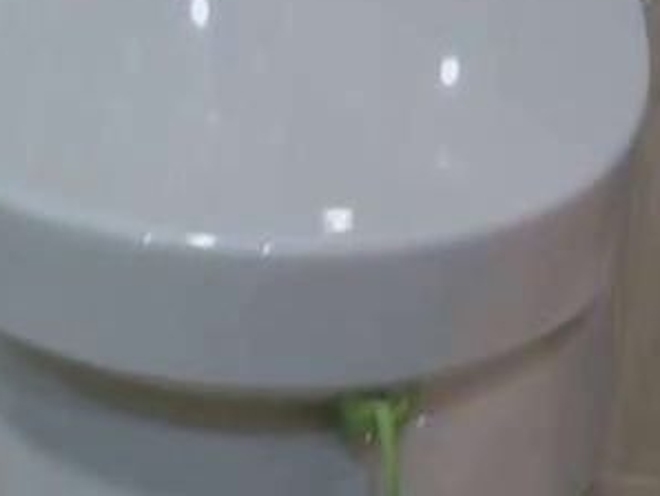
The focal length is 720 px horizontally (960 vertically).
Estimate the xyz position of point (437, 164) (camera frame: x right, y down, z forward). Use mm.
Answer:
(36, -20, 233)

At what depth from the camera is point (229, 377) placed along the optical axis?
201 mm

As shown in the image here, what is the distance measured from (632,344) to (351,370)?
2.497 feet

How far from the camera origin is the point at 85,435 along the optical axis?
22.9cm

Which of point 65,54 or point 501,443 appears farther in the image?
point 65,54

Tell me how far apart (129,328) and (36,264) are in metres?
0.031

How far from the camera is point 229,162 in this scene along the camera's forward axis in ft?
0.750

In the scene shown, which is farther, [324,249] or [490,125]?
[490,125]

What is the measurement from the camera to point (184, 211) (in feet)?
0.678

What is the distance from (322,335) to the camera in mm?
200

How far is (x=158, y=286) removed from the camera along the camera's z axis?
0.659ft

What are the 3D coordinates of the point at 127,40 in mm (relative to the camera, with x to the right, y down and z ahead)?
(-81, -62, 304)

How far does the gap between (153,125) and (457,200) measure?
0.338 ft

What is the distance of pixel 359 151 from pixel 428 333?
0.055 metres

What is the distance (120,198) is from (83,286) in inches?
0.85

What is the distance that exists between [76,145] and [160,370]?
69mm

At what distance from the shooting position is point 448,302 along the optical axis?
207 millimetres

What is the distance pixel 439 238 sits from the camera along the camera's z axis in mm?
203

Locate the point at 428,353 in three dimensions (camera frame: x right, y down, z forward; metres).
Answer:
(0.029, 0.024, 0.207)

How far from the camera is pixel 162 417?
220 millimetres

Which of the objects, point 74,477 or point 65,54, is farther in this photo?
point 65,54
